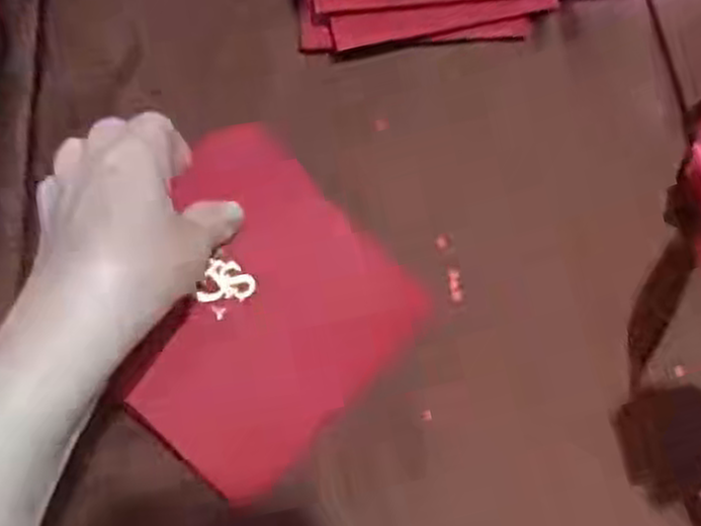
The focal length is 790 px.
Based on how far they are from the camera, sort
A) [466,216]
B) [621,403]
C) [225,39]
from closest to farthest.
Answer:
1. [621,403]
2. [466,216]
3. [225,39]

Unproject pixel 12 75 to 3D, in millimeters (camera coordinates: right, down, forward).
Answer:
(-199, -111, 474)

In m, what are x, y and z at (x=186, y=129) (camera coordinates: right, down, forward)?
(-0.094, -0.076, 0.455)

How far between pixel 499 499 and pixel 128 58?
13.17 inches

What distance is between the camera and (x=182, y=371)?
0.389 m

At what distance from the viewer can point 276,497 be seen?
1.276ft

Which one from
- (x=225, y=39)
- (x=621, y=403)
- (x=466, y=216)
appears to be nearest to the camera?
(x=621, y=403)

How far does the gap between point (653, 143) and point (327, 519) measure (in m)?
0.283

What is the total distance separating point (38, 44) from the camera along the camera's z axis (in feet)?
1.594

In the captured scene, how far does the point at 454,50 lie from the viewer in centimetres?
48.4

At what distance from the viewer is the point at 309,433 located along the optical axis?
1.314ft

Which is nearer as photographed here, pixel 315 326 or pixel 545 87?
pixel 315 326

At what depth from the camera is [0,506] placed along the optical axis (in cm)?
28.7

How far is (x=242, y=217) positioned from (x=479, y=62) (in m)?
0.185

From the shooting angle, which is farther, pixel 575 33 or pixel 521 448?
pixel 575 33

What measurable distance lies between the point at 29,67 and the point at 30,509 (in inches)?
11.19

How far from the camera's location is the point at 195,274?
347 millimetres

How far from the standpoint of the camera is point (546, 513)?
389 millimetres

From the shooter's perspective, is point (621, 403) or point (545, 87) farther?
point (545, 87)

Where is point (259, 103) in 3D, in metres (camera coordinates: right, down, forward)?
(-0.054, -0.094, 0.466)

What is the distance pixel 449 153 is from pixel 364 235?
80 mm

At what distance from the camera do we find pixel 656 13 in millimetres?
480

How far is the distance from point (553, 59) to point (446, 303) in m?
0.180
